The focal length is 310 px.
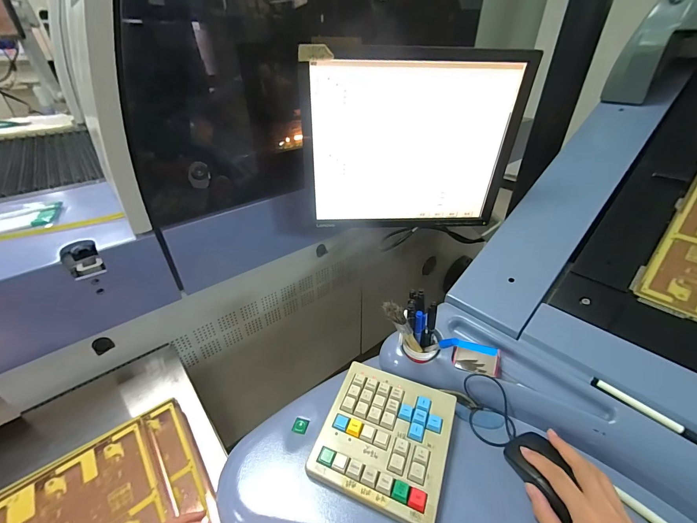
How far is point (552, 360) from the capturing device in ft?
1.45

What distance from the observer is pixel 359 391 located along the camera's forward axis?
44.8 cm

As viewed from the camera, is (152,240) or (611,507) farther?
(152,240)

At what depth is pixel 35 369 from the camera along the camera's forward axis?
582 mm

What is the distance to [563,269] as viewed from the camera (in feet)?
1.69

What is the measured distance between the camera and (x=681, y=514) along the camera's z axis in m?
0.35

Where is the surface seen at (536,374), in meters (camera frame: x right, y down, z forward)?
(0.265, 0.160, 0.445)

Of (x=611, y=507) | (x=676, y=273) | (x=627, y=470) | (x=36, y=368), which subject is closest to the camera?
(x=611, y=507)

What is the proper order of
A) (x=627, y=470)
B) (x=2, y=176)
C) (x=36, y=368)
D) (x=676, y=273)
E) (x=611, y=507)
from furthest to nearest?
(x=2, y=176)
(x=36, y=368)
(x=676, y=273)
(x=627, y=470)
(x=611, y=507)

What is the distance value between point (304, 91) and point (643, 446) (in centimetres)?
65.3

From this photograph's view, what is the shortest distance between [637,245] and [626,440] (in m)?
0.29

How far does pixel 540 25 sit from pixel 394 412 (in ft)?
4.00

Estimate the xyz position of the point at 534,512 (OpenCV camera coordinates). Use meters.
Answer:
(0.208, 0.280, 0.352)

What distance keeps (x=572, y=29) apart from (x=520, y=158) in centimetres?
37.5

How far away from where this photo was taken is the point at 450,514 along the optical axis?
0.36m

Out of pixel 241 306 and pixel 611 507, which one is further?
pixel 241 306

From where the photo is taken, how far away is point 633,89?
0.66m

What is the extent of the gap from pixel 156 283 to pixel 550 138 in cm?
122.8

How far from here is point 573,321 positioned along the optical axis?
1.511ft

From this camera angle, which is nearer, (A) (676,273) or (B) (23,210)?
(A) (676,273)

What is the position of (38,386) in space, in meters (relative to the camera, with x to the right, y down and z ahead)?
(-0.587, 0.237, 0.595)

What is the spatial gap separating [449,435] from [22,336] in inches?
26.28

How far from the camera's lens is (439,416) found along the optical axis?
1.368 ft
